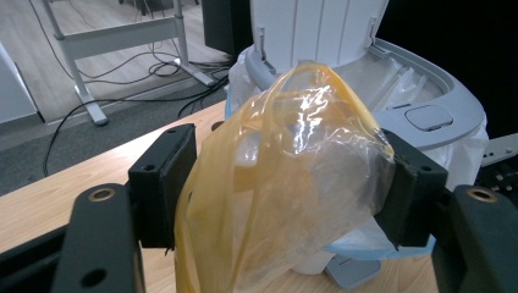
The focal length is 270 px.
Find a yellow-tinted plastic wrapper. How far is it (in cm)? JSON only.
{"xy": [290, 180], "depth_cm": 7.9}
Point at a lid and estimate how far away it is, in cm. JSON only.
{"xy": [320, 31], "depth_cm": 28.4}
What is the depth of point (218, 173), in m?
0.080
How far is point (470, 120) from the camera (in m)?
0.200
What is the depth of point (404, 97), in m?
0.291
